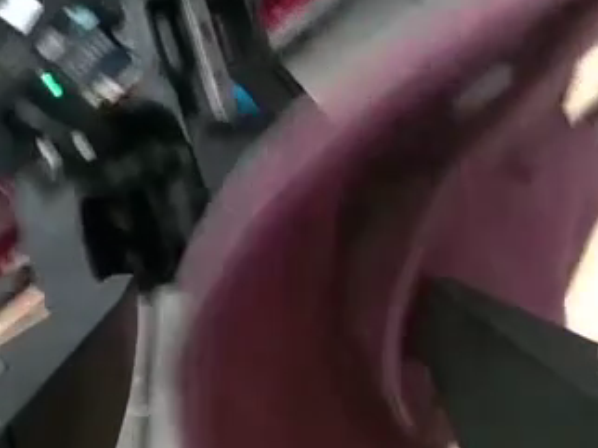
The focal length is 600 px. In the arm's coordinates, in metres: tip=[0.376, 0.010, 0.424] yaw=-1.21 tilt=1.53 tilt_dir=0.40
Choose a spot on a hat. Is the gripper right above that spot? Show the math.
Hat: at (372, 233)
Spot straight below the gripper: (302, 324)
Error right in the picture ~ 0.019 m
Error up in the picture ~ 0.013 m
Picture right, in the arm's axes = (cos(yaw), sin(yaw)) = (cos(-1.21), sin(-1.21)) = (0.353, -0.936)
Picture up, in the arm's axes = (-sin(yaw), cos(yaw)) = (0.936, 0.353)
Move = error right * picture right + error up * picture up = 0.019 * (0.353, -0.936) + 0.013 * (0.936, 0.353) = (0.019, -0.013) m
New position = tip + move = (0.376, 0.010) + (0.019, -0.013) = (0.395, -0.003) m
Length of the move = sqrt(0.019**2 + (-0.013)**2) = 0.023 m
Lined up (within 0.02 m)? 0.023 >= 0.02, so no
